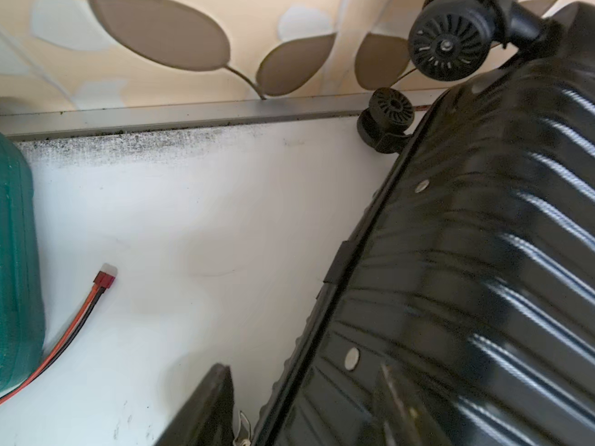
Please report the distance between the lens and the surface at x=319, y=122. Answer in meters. 0.357 meters.
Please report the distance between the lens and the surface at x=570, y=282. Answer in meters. 0.122 meters.
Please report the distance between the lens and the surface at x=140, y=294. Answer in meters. 0.289 meters.
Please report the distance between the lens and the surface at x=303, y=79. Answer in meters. 0.336 meters.
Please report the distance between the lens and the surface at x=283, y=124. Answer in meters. 0.348 meters.
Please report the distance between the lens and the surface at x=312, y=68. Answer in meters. 0.320 meters.
